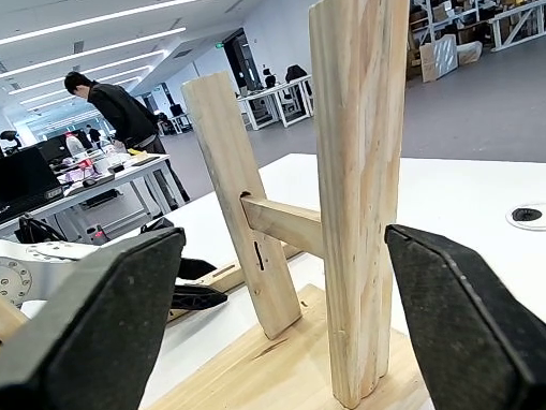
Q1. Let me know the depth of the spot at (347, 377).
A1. About 180mm

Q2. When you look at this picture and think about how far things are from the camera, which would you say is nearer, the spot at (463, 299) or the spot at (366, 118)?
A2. The spot at (463, 299)

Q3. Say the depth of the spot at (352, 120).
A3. About 119mm

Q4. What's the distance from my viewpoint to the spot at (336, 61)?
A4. About 112mm

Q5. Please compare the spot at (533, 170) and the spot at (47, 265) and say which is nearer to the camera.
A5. The spot at (47, 265)

